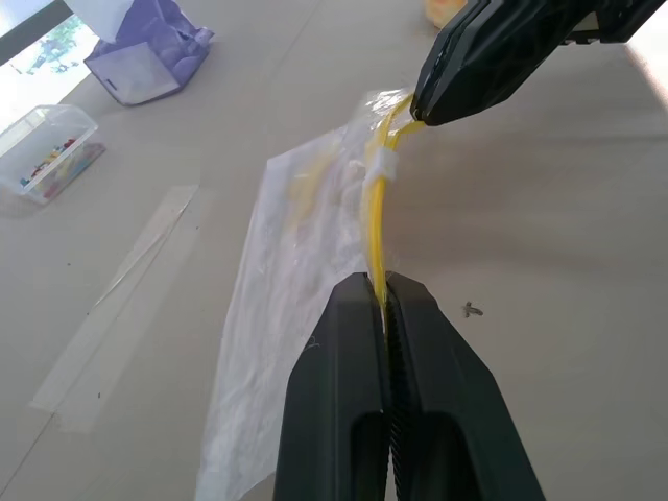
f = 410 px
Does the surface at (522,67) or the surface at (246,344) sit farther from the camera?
surface at (246,344)

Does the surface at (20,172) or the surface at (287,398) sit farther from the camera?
surface at (20,172)

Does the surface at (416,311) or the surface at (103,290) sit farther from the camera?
surface at (103,290)

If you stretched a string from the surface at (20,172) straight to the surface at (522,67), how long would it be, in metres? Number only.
0.492

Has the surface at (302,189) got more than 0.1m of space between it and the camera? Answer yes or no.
Yes.

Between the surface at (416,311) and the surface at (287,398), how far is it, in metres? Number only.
0.028

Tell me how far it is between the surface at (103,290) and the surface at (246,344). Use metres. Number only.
0.137

